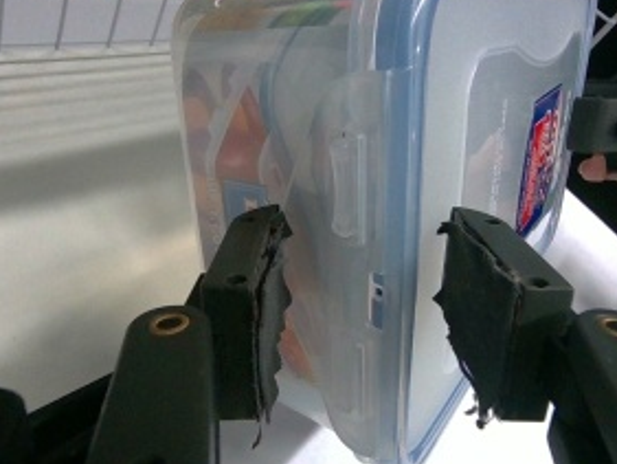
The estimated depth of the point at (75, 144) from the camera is 8 inches.
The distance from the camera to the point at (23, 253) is 6 inches.
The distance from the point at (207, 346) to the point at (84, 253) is 5 inches.
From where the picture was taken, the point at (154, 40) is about 10 inches away.
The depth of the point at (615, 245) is 17 inches.
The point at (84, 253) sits 7 inches from the camera.
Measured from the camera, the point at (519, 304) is 3 inches away.
